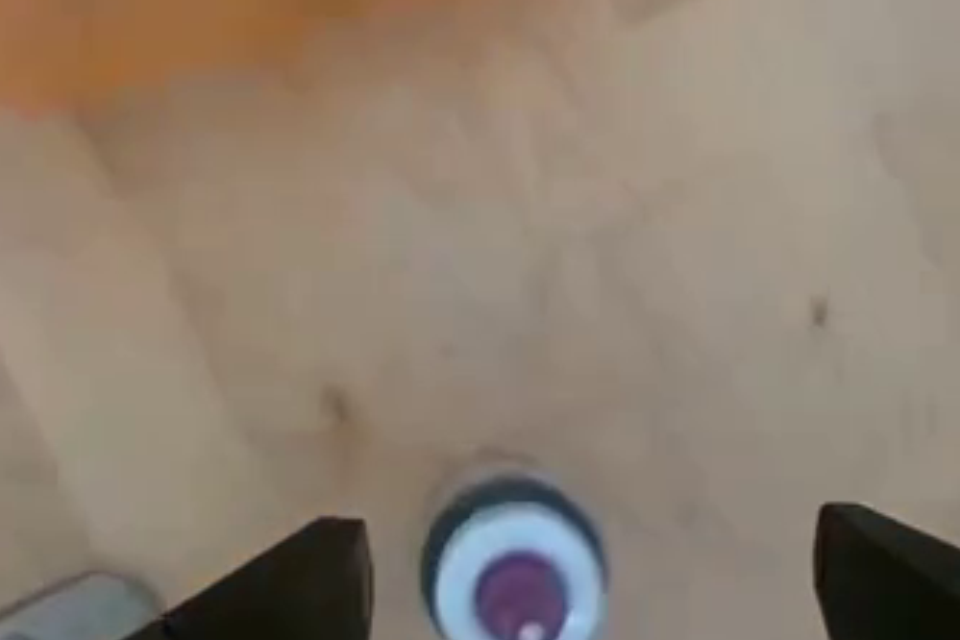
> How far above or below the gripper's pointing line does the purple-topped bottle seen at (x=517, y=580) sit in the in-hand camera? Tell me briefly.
2.5 cm down relative to the gripper axis.
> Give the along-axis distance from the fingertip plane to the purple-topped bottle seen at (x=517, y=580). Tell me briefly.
The purple-topped bottle seen at (x=517, y=580): 3.0 cm.
